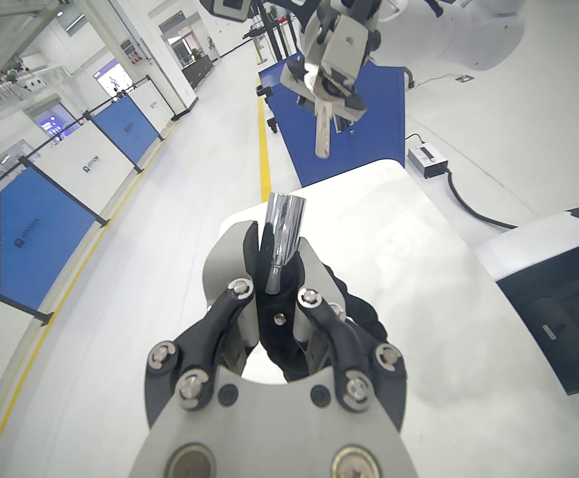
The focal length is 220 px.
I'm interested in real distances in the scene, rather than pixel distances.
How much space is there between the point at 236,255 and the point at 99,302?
2.46 meters

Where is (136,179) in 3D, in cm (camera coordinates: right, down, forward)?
(-248.6, -111.5, 373.9)

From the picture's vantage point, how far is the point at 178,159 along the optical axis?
3.45 m

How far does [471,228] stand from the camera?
101.6 centimetres

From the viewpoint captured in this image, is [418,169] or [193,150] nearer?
[418,169]

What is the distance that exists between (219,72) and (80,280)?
7.20 metres

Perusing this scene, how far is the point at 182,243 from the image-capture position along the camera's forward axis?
6.255 feet

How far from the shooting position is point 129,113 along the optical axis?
13.091 feet

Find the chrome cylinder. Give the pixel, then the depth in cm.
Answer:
(285, 228), 10.9 cm

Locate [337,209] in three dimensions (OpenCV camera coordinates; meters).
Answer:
(0.167, -0.093, 0.598)

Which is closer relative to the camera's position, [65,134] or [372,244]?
[372,244]

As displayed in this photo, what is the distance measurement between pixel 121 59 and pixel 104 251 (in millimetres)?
4582

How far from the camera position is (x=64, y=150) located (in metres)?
2.70

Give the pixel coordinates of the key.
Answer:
(323,131)

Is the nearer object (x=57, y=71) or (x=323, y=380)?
(x=323, y=380)

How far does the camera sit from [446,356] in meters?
0.31

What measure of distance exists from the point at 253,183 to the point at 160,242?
106.6 centimetres

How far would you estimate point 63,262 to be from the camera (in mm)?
2430

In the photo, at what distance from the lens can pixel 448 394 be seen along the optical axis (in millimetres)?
285
